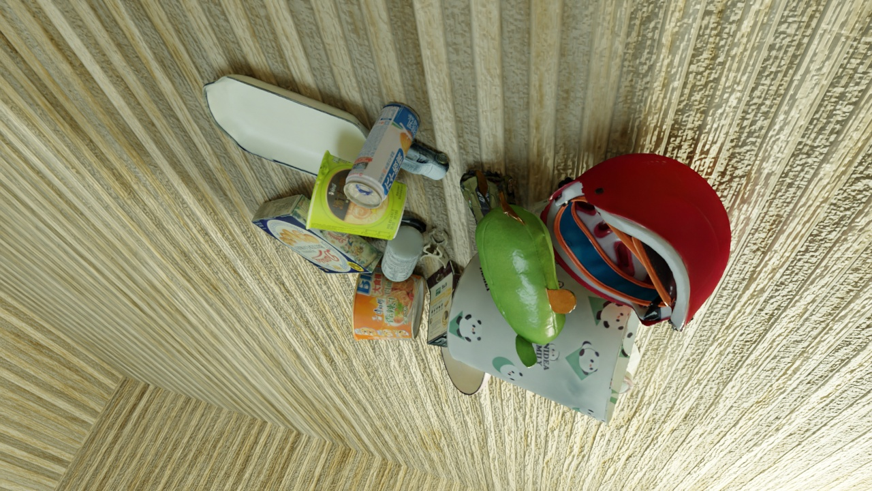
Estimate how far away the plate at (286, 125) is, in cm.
88.0
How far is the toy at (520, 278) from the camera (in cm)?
78.3
